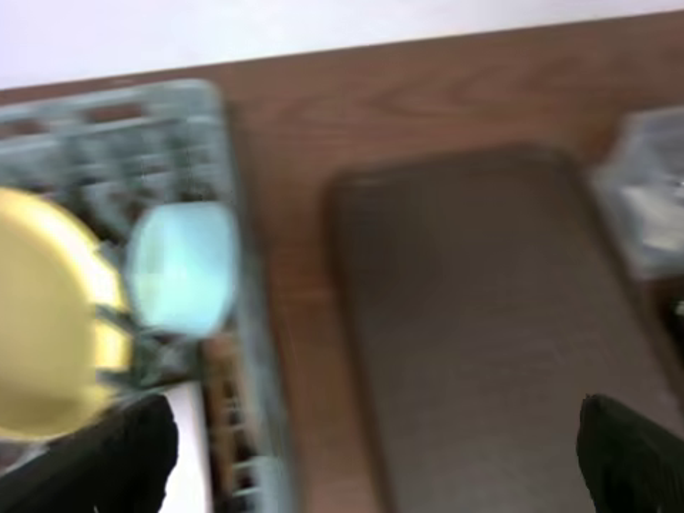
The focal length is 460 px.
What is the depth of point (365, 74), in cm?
59.3
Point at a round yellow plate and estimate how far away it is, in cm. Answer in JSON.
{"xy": [16, 344], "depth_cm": 34.3}
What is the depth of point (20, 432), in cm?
30.3
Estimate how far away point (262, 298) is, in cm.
44.5
